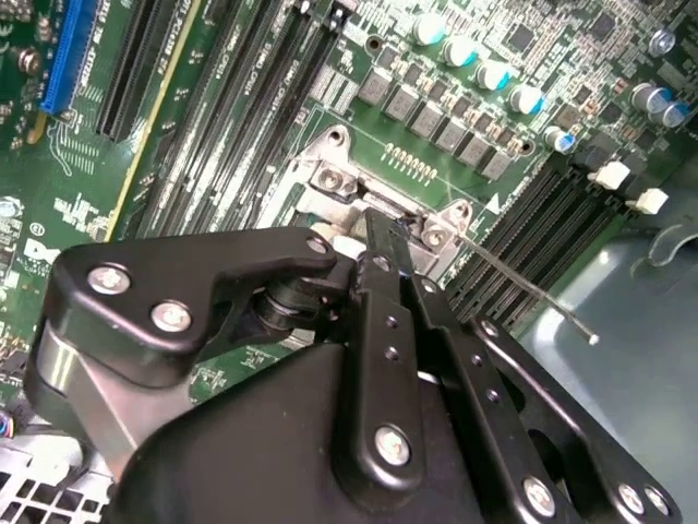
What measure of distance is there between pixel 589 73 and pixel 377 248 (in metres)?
0.10

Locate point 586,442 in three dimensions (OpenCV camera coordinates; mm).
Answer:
(50, 38, 90)

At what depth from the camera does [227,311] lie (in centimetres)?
9.5

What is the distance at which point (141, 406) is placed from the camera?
63mm

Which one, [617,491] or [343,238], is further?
[343,238]

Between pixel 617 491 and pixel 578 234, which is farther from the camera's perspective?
pixel 578 234

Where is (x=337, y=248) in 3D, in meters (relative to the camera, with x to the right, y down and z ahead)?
(-0.003, -0.003, 0.133)

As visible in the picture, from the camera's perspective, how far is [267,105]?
0.15 meters

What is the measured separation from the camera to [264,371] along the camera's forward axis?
0.07 meters

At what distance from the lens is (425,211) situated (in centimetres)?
16.3

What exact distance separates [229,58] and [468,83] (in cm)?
8.0

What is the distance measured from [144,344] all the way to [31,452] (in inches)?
10.07

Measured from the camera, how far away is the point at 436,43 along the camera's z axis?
13.9 centimetres

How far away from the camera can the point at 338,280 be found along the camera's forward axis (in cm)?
11.5

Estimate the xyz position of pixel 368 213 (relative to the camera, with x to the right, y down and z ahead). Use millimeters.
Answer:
(7, -17, 155)

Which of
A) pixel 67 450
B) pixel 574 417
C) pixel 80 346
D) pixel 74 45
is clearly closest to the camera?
pixel 80 346

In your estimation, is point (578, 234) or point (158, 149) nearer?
point (158, 149)

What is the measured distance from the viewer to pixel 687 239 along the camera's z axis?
14.9 cm

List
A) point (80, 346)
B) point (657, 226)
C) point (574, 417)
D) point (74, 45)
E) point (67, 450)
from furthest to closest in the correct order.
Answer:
point (67, 450)
point (657, 226)
point (74, 45)
point (574, 417)
point (80, 346)

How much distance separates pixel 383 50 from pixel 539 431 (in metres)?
0.12

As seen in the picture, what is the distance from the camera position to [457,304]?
187 millimetres

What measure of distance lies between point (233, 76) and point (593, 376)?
17.0 cm

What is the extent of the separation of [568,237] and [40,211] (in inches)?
8.09
